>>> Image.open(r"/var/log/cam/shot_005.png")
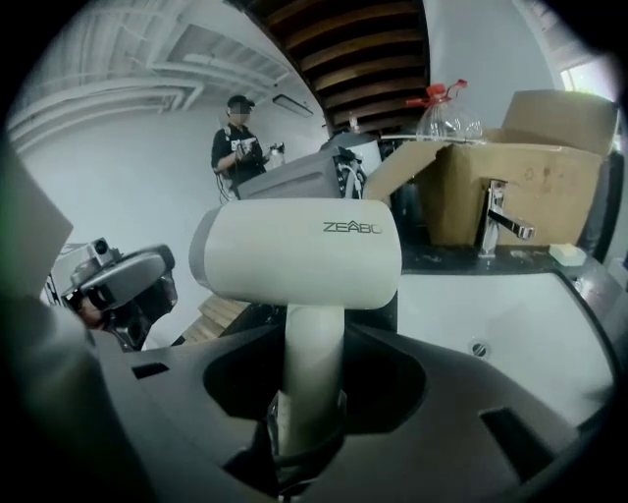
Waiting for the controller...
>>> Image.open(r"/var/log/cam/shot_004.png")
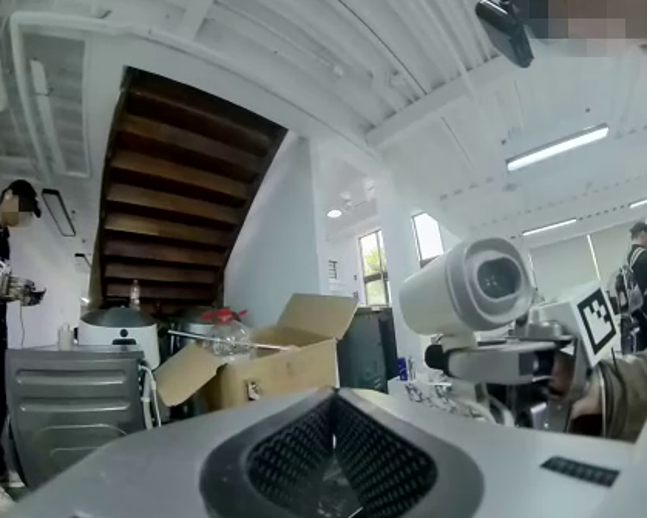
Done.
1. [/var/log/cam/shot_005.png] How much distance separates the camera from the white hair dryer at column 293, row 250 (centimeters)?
7.5 centimetres
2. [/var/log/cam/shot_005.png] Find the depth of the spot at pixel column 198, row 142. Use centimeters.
139.2 centimetres
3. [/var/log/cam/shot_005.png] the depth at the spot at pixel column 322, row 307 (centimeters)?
8.3 centimetres
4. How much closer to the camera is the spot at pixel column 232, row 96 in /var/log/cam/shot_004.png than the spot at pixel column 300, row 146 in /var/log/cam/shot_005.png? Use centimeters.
185.1 centimetres
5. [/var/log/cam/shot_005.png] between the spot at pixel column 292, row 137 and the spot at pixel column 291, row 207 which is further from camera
The spot at pixel column 292, row 137
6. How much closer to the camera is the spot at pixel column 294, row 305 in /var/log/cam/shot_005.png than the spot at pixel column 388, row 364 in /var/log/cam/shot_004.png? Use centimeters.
178.6 centimetres
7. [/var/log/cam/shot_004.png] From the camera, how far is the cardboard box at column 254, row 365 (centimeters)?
82.6 centimetres
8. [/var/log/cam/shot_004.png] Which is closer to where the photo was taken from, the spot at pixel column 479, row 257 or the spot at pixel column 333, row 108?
The spot at pixel column 479, row 257
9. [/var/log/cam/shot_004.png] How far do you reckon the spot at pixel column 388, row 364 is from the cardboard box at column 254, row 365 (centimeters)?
143.3 centimetres
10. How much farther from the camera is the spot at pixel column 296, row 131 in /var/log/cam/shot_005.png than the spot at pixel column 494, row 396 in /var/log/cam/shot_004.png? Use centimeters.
286.6 centimetres
